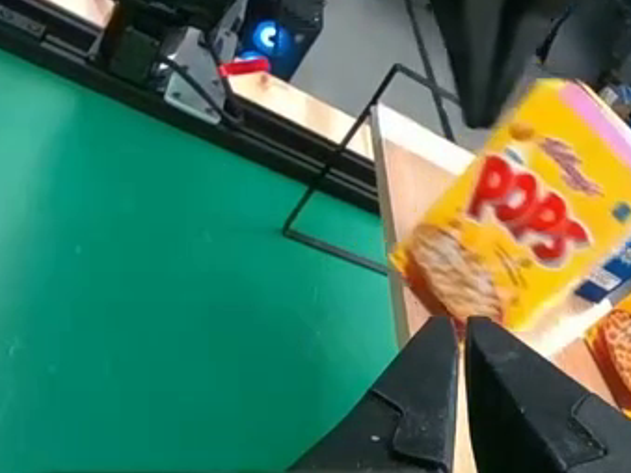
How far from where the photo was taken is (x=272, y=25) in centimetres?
194.7

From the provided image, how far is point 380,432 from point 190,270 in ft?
1.304

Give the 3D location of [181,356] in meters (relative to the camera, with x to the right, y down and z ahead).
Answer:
(-0.082, 0.075, 0.397)

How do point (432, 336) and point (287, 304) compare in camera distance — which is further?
point (287, 304)

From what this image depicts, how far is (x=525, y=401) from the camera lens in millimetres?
69

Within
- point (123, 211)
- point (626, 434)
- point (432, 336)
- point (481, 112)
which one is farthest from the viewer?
point (123, 211)

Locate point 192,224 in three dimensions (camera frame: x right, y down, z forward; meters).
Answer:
(-0.091, -0.009, 0.486)

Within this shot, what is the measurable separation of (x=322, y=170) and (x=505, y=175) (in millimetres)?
358

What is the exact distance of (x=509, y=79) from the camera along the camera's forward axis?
10.35 inches

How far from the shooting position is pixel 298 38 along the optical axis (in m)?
1.963

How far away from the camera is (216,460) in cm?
35.8

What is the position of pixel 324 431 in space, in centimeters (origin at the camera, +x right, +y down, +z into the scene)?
(0.7, 13.0, 40.7)

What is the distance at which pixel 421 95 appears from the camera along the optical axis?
3424 mm

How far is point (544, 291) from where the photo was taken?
0.786ft

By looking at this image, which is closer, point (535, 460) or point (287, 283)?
point (535, 460)

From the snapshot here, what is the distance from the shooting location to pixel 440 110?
3405 mm

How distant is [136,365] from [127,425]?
3.9cm

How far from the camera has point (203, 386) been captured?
0.389 m

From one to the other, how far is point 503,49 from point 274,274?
0.283m

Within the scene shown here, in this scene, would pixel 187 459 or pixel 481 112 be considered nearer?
pixel 481 112

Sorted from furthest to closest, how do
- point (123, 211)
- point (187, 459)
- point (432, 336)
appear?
point (123, 211) > point (187, 459) > point (432, 336)

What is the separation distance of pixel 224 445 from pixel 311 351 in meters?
0.106

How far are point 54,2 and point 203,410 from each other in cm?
40.9
